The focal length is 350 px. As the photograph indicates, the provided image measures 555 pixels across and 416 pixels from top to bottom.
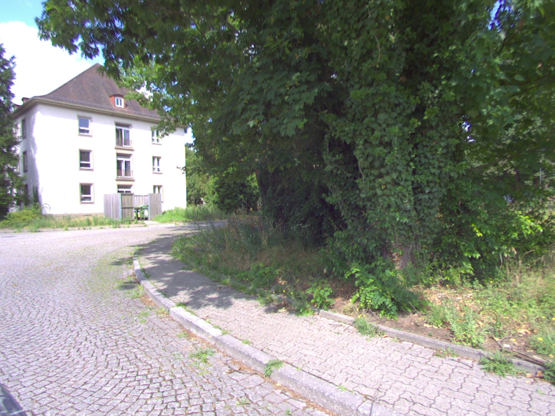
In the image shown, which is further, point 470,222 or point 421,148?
point 470,222

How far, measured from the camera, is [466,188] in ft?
18.2

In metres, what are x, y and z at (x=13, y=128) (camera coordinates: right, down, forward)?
(-24.76, -7.24, 32.56)

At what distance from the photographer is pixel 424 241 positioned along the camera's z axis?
16.7 feet

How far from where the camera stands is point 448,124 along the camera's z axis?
481 cm

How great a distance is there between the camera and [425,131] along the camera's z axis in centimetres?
488

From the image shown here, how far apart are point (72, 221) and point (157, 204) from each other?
23.5ft

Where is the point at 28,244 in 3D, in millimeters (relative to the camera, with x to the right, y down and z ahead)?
(-11479, 1654, 16085)

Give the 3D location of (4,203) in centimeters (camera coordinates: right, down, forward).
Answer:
(-2455, -44, 3117)

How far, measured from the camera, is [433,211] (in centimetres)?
507

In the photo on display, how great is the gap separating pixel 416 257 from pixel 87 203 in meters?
39.4

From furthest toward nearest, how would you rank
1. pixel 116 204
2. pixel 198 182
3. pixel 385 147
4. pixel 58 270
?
pixel 198 182 > pixel 116 204 > pixel 58 270 > pixel 385 147

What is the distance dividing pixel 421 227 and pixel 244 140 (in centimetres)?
646

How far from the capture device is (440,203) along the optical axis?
5034mm

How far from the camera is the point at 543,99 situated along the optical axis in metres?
6.33

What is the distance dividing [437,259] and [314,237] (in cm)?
450

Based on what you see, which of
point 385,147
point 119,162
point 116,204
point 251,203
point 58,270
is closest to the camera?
point 385,147

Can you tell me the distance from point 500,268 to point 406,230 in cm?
177

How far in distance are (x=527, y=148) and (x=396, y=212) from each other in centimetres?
296

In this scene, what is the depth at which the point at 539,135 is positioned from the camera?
20.6ft

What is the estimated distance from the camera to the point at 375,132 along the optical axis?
4526mm

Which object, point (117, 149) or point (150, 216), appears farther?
point (117, 149)

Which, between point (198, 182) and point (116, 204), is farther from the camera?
point (198, 182)
